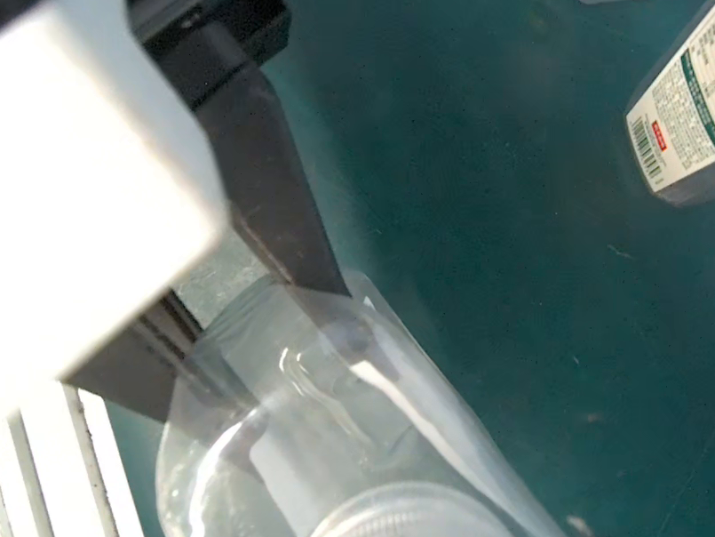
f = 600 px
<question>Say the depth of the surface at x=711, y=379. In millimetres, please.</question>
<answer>270 mm</answer>
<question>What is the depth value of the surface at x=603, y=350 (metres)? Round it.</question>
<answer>0.28 m</answer>
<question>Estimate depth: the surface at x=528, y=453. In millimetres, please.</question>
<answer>278 mm</answer>
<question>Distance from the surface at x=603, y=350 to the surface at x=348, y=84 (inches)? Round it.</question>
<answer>7 in</answer>
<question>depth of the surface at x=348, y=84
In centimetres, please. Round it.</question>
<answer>31 cm</answer>
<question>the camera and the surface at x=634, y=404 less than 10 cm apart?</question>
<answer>Nope</answer>
